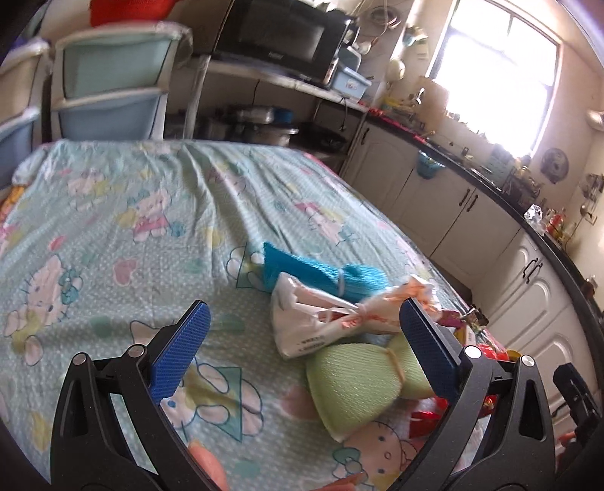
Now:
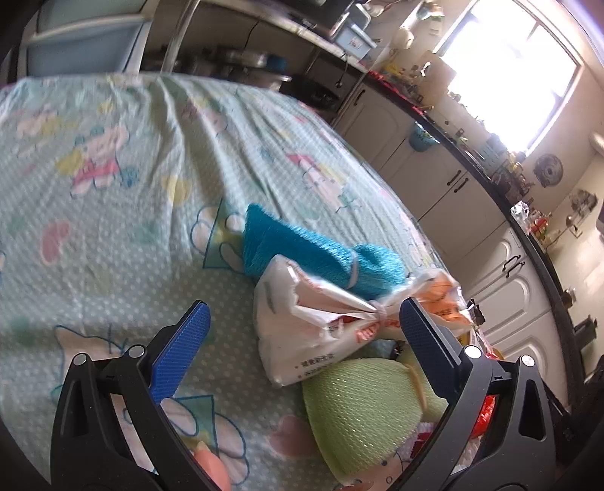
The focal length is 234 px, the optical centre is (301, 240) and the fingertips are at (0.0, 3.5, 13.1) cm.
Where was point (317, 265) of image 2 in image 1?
[314, 280]
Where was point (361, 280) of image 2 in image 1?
[348, 289]
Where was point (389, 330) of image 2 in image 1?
[370, 322]
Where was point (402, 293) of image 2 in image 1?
[380, 296]
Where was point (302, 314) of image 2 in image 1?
[299, 307]
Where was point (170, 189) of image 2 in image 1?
[208, 236]
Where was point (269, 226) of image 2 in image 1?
[279, 256]
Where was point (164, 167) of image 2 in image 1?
[202, 222]
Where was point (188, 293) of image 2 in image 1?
[226, 303]
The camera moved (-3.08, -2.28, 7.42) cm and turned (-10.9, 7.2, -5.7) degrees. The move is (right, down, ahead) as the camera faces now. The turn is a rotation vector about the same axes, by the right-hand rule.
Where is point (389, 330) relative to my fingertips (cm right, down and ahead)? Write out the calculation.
In image 1: (370, 322)
Lens distortion: too large to triangulate
Depth: about 15.0 cm
Right of the camera: about 6.3 cm
Down from the camera: about 6.4 cm
From the fingertips = (right, down, depth) - fingertips = (6.3, 6.4, 15.0) - (0.0, 3.5, 13.1) = (6.3, 2.9, 1.9) cm
Would closing now pinch that exact spot? no
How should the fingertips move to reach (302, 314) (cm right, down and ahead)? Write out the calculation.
In image 1: (299, 307)
Lens distortion: small
With the camera's turn undone = (299, 307) rotated by (10.9, -7.2, 5.7) degrees = (266, 259)
Parallax in y = 259 - 314 = -55 px
Pixels from centre = 259 - 240 = 19 px
Depth = (focal length * move down - pixels from centre * move ahead) / parallax = (234 * (-2.28) - 19 * 7.42) / (-55) = (-533.52 - 140.98) / (-55) = -674.5 / (-55) = 12.3 cm
Right of the camera = (x - centre x) * depth / focal length = (302 - 301) * 12.3 / 234 = 0.1 cm
Down from the camera = (y - centre y) * depth / focal length = (314 - 240) * 12.3 / 234 = 3.9 cm
From the fingertips = (right, down, depth) - fingertips = (0.1, 3.9, 12.3) - (0.0, 3.5, 13.1) = (0.1, 0.4, -0.8) cm
Would closing now pinch that exact spot? yes
